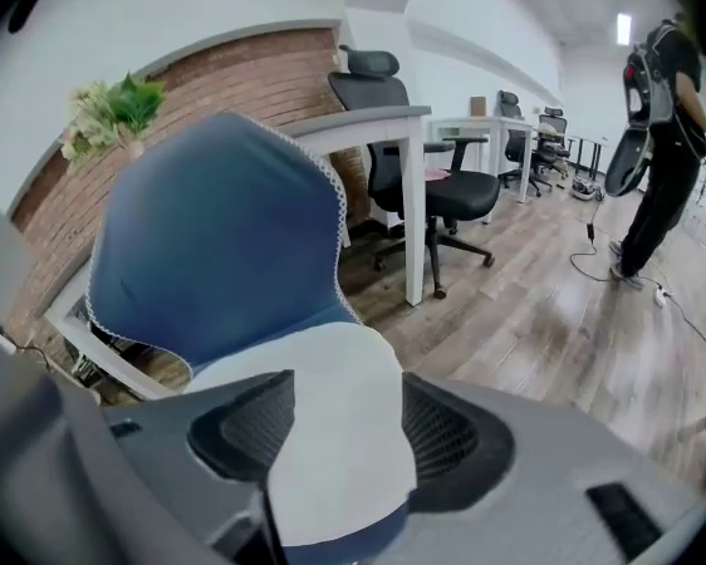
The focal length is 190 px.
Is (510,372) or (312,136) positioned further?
(510,372)

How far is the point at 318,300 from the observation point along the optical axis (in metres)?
0.36

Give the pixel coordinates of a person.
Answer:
(665, 142)

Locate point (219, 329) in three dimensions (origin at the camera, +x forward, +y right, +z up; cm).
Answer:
(30.2, -24.7, -8.8)

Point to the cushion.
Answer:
(333, 406)

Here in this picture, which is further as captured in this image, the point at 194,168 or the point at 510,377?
the point at 510,377

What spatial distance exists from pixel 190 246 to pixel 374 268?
99.2cm

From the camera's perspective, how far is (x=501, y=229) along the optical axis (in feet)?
3.95

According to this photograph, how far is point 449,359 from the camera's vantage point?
0.66 metres

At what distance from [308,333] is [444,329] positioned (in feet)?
2.12

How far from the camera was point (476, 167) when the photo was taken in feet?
5.31

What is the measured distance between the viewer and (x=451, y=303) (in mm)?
845

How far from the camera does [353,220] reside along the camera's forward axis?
55.35 inches

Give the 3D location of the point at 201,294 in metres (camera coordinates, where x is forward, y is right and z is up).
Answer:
(0.262, -0.249, -0.020)

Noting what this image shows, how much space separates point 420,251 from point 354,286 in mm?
464

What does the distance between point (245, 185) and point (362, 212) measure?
1.26m

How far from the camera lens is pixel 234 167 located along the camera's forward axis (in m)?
0.23

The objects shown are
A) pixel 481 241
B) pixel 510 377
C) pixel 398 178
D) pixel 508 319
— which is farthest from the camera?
pixel 481 241

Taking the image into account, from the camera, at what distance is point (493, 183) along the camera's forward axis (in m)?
0.72
